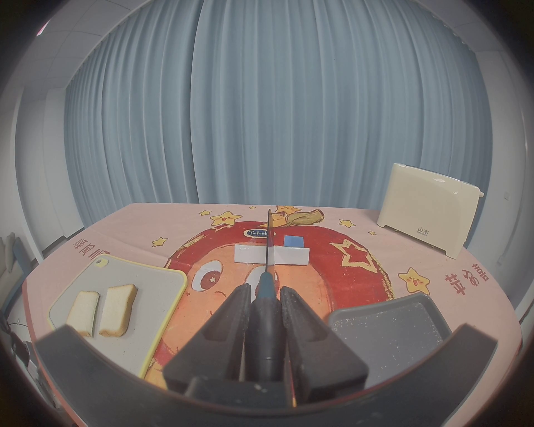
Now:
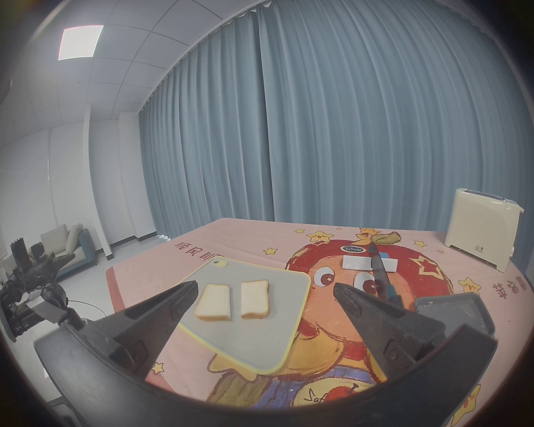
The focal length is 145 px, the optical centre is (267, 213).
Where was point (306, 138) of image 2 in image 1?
[233, 109]
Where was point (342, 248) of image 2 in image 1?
[246, 232]
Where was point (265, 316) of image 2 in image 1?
[121, 334]
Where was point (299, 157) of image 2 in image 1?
[223, 130]
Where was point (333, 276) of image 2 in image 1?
[219, 274]
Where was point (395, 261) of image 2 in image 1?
[307, 249]
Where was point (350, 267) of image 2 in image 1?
[245, 260]
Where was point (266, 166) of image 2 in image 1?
[187, 141]
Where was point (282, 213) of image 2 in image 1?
[206, 193]
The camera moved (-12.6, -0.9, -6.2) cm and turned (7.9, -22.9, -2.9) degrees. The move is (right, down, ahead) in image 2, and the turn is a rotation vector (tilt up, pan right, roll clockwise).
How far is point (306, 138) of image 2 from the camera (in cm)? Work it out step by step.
In image 1: (233, 109)
Lens distortion: too large to triangulate
Estimated depth ~ 91.7 cm
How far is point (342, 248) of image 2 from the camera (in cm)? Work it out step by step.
In image 1: (246, 232)
Lens distortion: too large to triangulate
Estimated depth ~ 35.2 cm
